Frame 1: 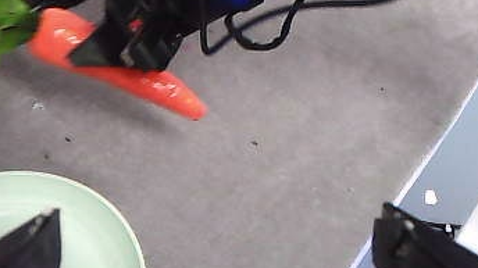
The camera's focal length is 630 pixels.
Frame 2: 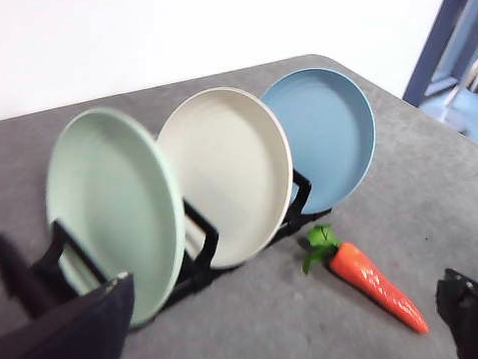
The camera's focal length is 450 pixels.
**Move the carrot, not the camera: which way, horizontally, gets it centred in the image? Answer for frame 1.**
right

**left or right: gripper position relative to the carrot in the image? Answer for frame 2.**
left

